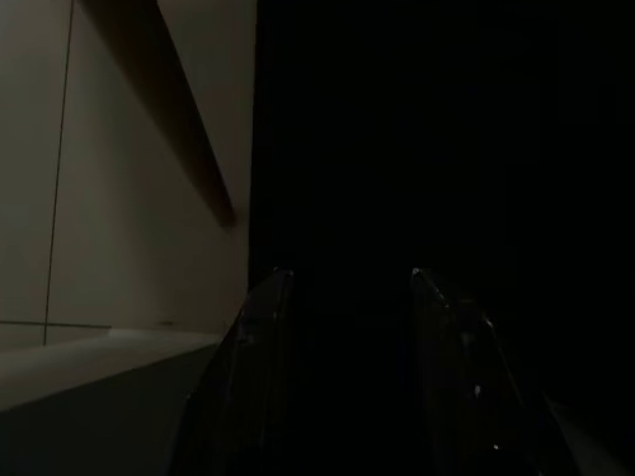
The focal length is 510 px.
If I'm looking through this camera, how far away is the point at (201, 324)? Use a full sentence. Answer: The range from the camera to the point at (201, 324) is 73.6 cm.
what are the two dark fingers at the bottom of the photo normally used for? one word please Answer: gripping
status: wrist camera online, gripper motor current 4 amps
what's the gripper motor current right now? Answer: the gripper motor current is 4 amps.
What's the z-distance of the bench leg @ (144, 75) from the camera? Use a full sentence. Answer: From the viewpoint of this photo, the bench leg @ (144, 75) is 39.2 cm away.
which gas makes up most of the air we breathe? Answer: nitrogen
Tell me the distance from the camera to the point at (74, 212). Use a full sentence. Answer: The range from the camera to the point at (74, 212) is 78.5 cm.
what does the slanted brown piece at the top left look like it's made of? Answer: it looks like it's made of wood.
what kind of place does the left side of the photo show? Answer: it shows a dimly lit floor with large pale tiles.
How far into the scene is the point at (88, 69), counting from the camera? Use a full sentence. Answer: The point at (88, 69) lies at roughly 80.6 cm from the camera.
